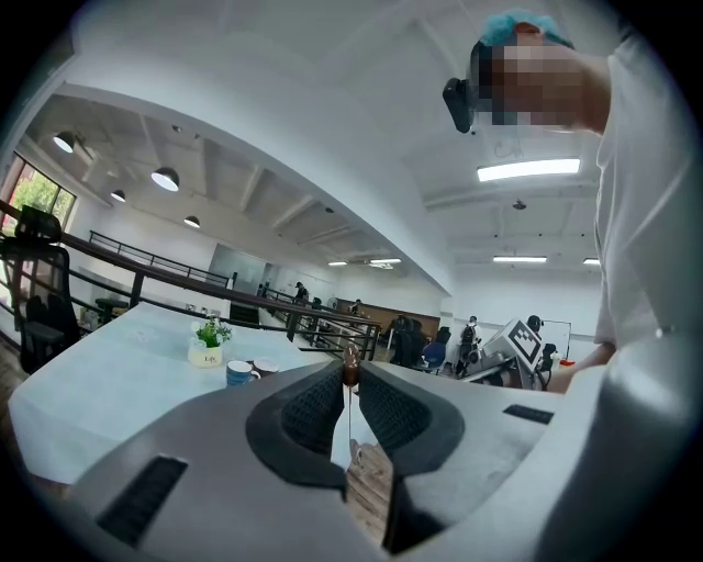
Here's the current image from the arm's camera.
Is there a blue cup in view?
Yes
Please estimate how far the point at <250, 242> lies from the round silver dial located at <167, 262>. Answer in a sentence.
I don't see the round silver dial anywhere in the frame.
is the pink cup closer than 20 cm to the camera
I can't see the pink cup here.
